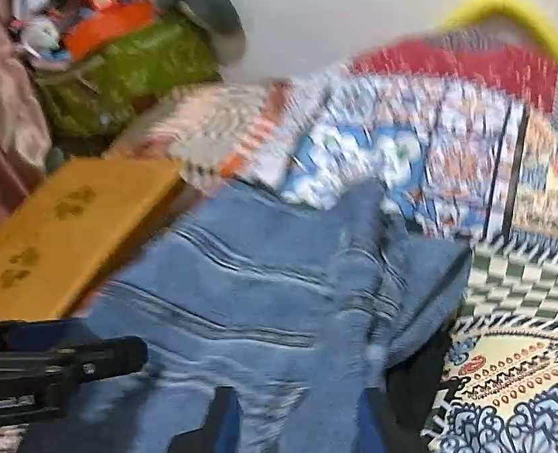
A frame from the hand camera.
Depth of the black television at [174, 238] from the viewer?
Can't see any black television.
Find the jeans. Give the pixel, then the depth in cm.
[254, 286], 24.4 cm
